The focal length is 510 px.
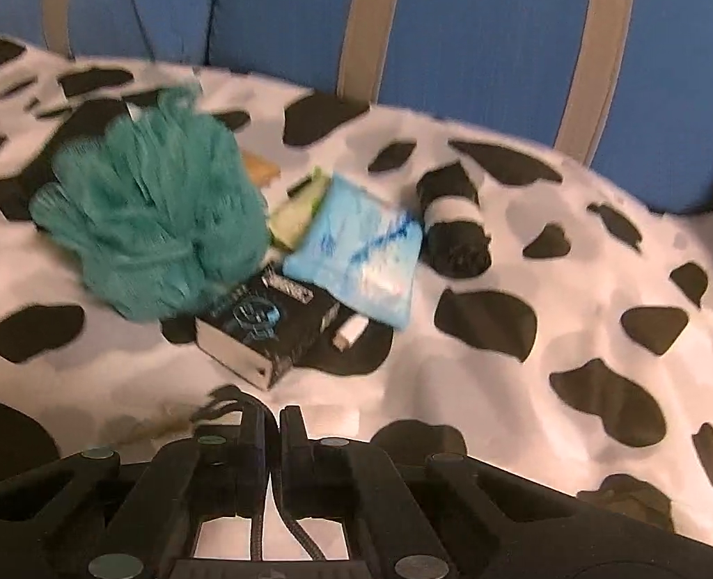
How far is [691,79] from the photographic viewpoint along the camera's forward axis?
0.396m

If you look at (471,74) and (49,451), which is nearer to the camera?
(49,451)

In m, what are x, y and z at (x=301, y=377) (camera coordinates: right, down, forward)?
(-0.029, 0.047, 0.276)

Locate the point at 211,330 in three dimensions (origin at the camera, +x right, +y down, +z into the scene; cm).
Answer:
(-7.6, 2.2, 26.6)

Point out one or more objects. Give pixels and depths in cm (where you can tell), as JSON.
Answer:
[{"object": "thin black cord", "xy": [303, 536]}, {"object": "pale blue packet", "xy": [358, 254], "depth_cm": 32.0}]

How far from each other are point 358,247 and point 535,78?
10.56 inches

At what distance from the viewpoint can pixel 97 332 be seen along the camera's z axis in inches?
10.76

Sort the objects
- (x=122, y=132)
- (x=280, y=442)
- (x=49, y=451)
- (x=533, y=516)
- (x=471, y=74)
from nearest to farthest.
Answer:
(x=533, y=516)
(x=280, y=442)
(x=49, y=451)
(x=122, y=132)
(x=471, y=74)

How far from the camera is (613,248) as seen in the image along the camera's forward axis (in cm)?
37.2

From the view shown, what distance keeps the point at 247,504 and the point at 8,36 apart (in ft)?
2.358

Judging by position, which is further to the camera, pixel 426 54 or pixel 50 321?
pixel 426 54

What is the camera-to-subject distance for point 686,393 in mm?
303

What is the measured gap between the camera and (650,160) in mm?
446

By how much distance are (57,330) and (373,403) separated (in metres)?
0.186

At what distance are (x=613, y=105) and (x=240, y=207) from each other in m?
0.368

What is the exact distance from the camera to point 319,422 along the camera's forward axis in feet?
0.825

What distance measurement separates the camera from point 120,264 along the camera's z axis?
0.835 feet

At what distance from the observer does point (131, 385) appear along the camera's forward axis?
0.252m
